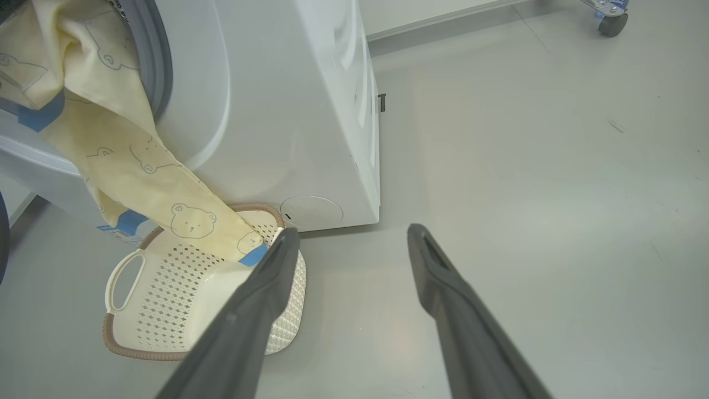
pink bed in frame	false
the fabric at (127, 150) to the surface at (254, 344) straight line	39.6 centimetres
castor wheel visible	true
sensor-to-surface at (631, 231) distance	41.7 centimetres
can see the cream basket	true
